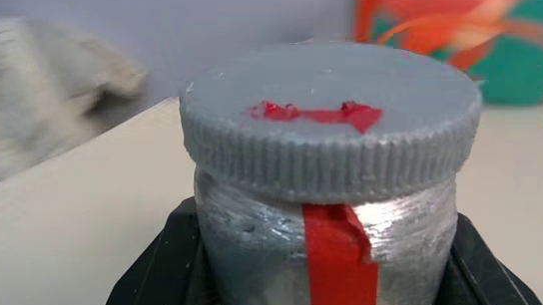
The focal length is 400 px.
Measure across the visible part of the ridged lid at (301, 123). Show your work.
Physical size ≈ 4.5 cm
Edge pixels: (182, 123), (477, 123)
Size in pixels = 477 - 182 = 295 px
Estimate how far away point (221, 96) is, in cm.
6.4
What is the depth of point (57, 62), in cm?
81.9
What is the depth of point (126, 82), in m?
0.82
